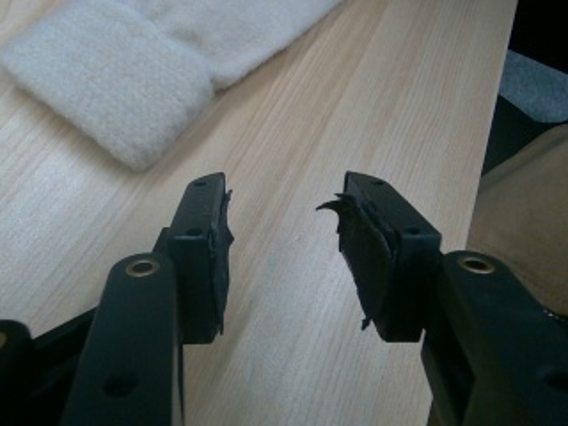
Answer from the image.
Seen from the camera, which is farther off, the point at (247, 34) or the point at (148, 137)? the point at (247, 34)
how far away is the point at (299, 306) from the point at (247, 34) 12.8 centimetres
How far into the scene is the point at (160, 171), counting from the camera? 15.7 centimetres
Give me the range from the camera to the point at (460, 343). 6.5 centimetres
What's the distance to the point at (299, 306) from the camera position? 15.2 centimetres
